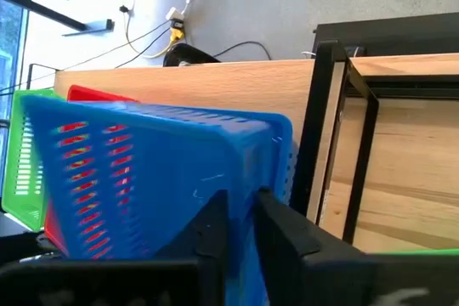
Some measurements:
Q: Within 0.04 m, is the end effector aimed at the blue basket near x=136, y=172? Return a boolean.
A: false
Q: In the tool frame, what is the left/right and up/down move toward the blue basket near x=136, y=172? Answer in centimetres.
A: 6.7 to the left / 2.5 down
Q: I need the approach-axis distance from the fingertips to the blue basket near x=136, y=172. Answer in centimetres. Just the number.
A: 8.1
